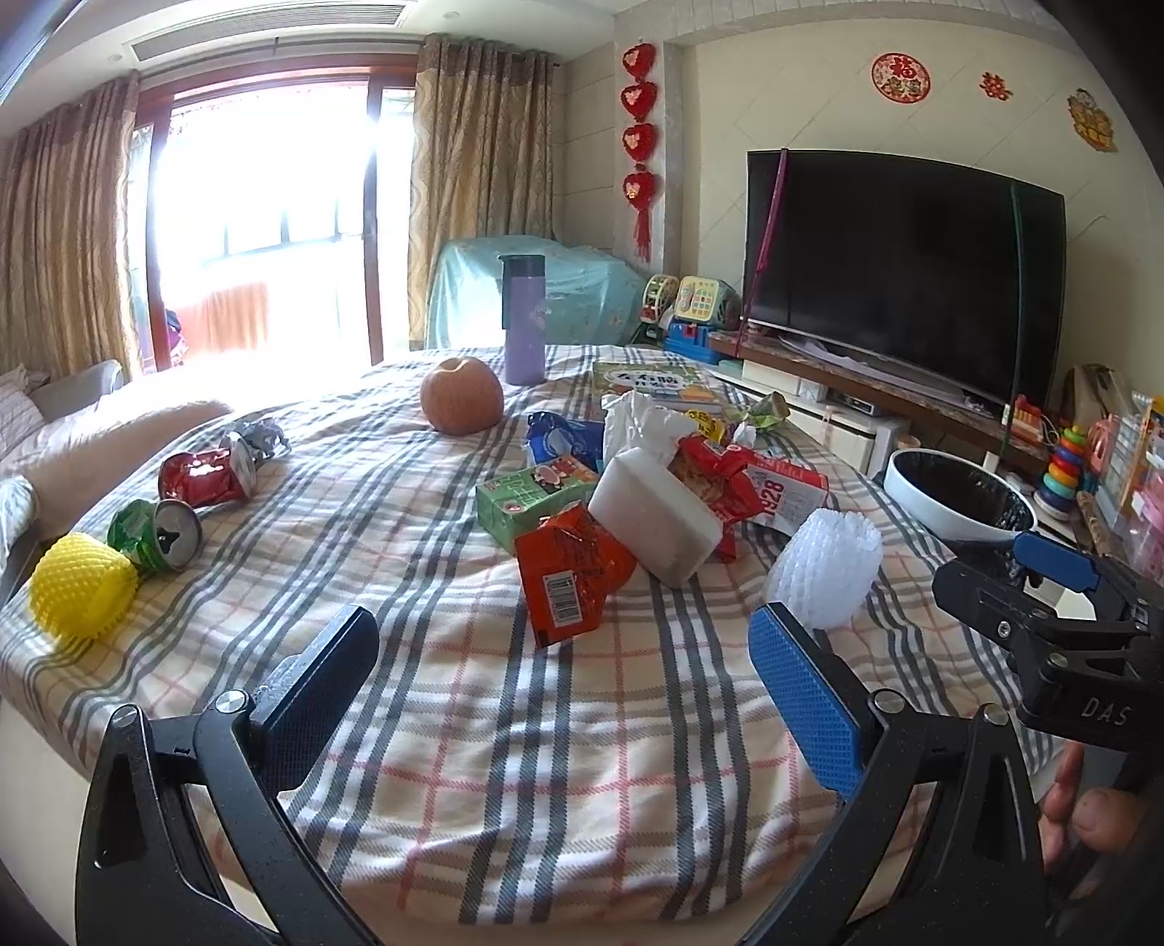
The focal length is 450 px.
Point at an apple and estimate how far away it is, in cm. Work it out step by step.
Pixel: (463, 399)
Edge pixels: (420, 406), (501, 385)
Span in pixels = √((501 − 420)² + (406 − 385)²) = 84 px
True span ≈ 9.2 cm
Depth = focal length × true span / span in pixels = 450 × 9.2 / 84 = 49.3 cm
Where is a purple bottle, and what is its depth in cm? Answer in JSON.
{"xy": [523, 273], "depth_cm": 59.5}
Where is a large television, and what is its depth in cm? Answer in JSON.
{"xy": [895, 257], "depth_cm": 101.3}
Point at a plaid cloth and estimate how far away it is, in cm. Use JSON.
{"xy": [624, 770], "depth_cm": 15.7}
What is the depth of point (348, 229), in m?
3.151
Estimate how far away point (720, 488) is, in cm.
28.6
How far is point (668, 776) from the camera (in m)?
0.152
